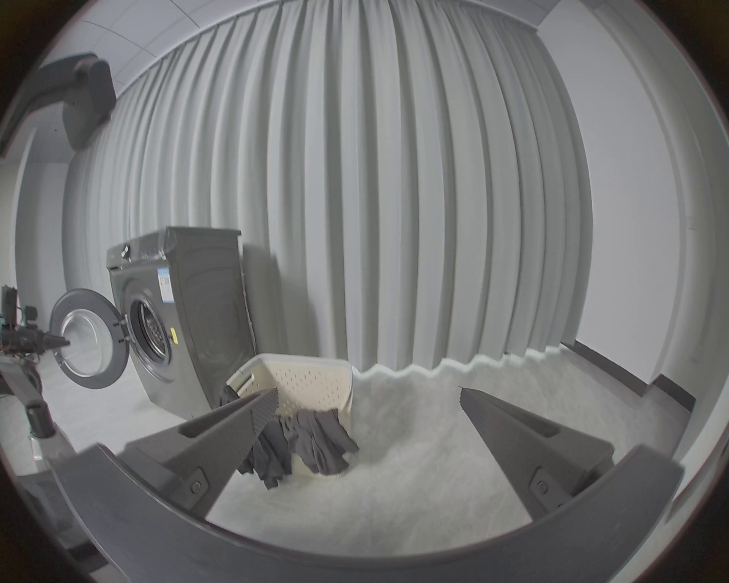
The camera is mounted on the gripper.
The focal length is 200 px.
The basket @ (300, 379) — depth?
Around 69cm.
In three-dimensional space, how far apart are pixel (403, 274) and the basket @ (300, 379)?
Around 68cm.
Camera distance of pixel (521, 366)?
Around 105cm.
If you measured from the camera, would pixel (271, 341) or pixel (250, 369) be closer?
Pixel (250, 369).
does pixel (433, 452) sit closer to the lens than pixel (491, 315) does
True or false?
True.
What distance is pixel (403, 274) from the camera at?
Around 99cm.
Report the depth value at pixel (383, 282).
Around 104cm.
